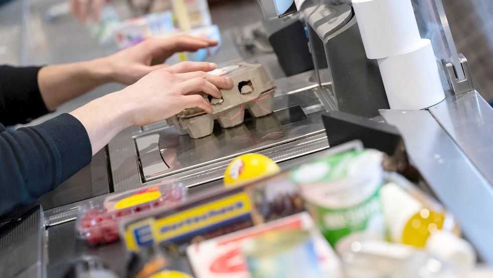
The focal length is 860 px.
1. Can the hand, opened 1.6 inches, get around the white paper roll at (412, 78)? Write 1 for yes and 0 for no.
0
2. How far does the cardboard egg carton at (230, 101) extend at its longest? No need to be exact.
6 inches.
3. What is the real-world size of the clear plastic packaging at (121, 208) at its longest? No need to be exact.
5 inches.
